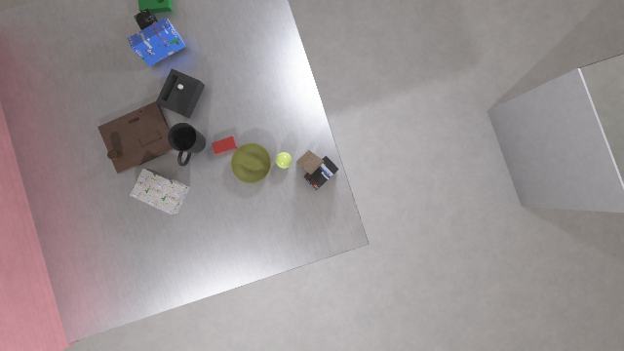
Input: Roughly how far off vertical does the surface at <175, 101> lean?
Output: ~90 degrees.
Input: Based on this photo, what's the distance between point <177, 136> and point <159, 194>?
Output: ~17.0 cm.
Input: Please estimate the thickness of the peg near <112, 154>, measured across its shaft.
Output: ~2.8 cm.
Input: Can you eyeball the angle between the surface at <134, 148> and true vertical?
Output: ~90 degrees.
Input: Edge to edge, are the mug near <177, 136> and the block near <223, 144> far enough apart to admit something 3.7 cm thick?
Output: No.
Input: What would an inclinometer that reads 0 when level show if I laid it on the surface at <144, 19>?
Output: ~0 degrees.
